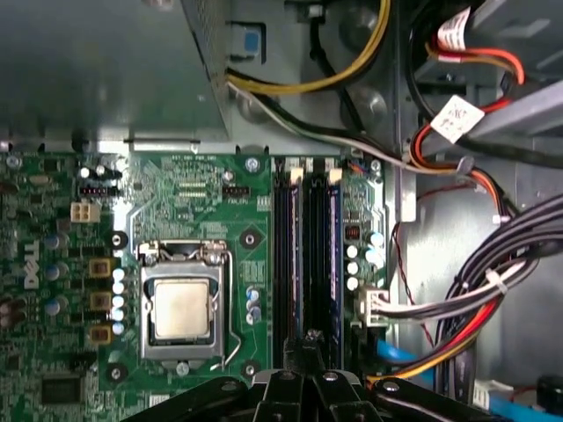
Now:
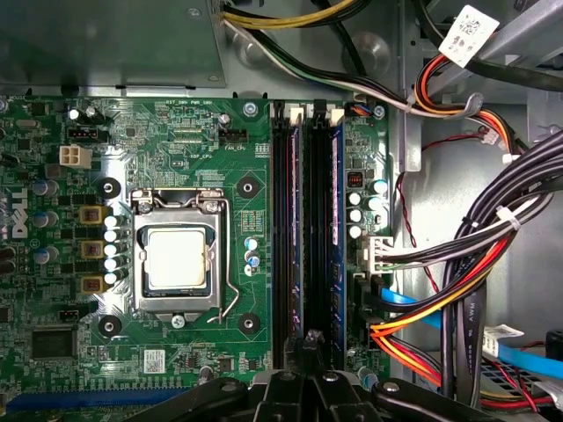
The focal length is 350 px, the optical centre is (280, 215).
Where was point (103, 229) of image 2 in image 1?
[111, 280]
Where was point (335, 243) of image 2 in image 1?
[333, 297]
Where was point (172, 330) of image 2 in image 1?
[177, 376]
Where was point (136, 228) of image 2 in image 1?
[143, 279]
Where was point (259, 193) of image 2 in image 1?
[260, 245]
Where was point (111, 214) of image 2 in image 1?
[119, 265]
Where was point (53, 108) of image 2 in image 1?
[64, 164]
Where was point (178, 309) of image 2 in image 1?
[182, 356]
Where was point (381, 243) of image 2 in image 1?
[377, 298]
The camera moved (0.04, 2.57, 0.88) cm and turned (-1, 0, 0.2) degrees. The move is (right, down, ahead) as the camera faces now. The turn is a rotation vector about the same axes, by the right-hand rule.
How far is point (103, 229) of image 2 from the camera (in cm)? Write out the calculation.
Match in image 1: (111, 280)
Lens distortion: small
Without the rotation = (111, 280) rotated by (1, 0, -0.2) degrees = (112, 274)
Shift in y = 274 - 229 = 45 px
Pixels from centre = 274 - 215 = 59 px
Depth = (focal length * move down - pixels from centre * move ahead) / shift = (350 * 2.57 - 59 * 0.88) / 45 = (899.5 - 51.92) / 45 = 847.58 / 45 = 18.8 cm
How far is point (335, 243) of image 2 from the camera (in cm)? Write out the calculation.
Match in image 1: (333, 297)
Lens distortion: small
Without the rotation = (333, 297) rotated by (1, 0, -0.2) degrees = (333, 290)
Shift in y = 290 - 243 = 47 px
Pixels from centre = 290 - 215 = 75 px
Depth = (focal length * move down - pixels from centre * move ahead) / shift = (350 * 2.57 - 75 * 0.88) / 47 = (899.5 - 66) / 47 = 833.5 / 47 = 17.7 cm
